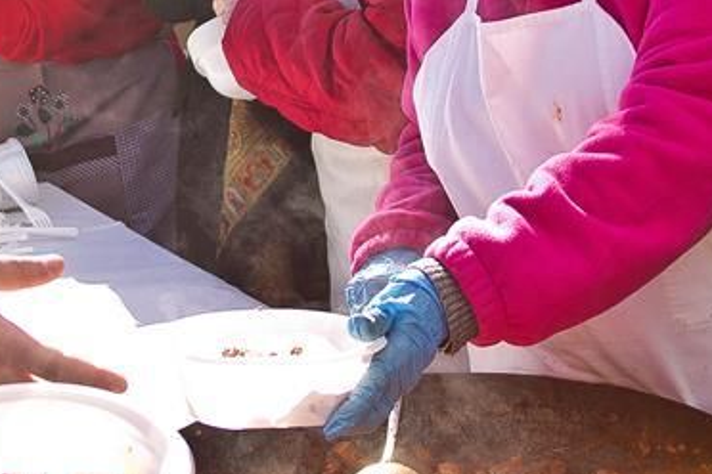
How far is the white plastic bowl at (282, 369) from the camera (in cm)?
194.1
